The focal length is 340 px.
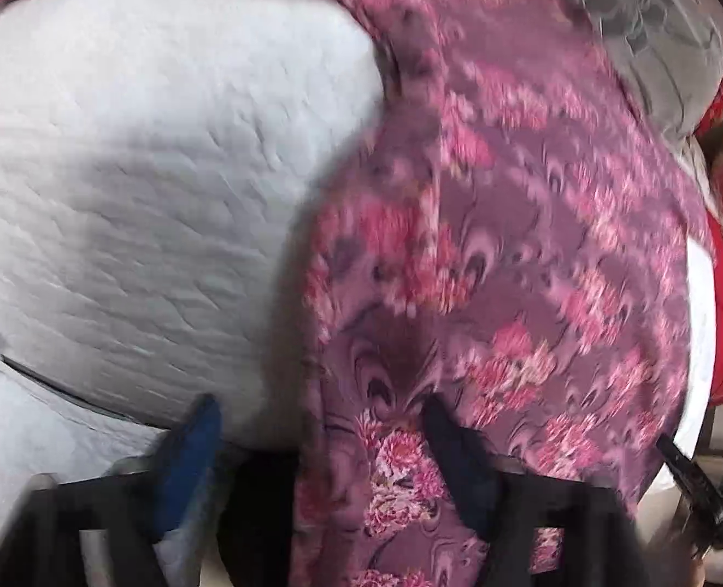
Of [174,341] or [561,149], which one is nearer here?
[174,341]

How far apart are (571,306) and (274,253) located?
158mm

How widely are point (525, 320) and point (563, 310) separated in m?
0.029

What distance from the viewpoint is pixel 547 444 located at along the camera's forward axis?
0.168 metres

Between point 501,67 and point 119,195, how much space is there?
0.810ft

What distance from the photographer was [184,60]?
12.4cm

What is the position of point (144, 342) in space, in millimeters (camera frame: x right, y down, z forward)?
(-99, 22, 130)

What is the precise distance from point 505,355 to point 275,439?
123mm

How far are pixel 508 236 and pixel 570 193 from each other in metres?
0.077

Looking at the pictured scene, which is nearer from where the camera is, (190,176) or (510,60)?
(190,176)

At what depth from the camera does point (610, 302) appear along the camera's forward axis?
0.569ft

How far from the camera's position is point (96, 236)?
11.9cm

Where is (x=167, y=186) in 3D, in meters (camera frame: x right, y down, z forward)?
(-0.083, -0.048, 0.124)

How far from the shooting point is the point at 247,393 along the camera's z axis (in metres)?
0.146

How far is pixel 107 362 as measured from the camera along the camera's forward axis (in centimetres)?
12.6

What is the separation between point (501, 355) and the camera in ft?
0.499

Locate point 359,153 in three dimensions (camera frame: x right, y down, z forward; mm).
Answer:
(0, -64, 145)

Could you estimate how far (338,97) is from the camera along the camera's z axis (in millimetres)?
142

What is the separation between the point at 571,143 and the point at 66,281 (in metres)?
0.322

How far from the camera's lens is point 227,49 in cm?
13.0

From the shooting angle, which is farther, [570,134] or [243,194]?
[570,134]
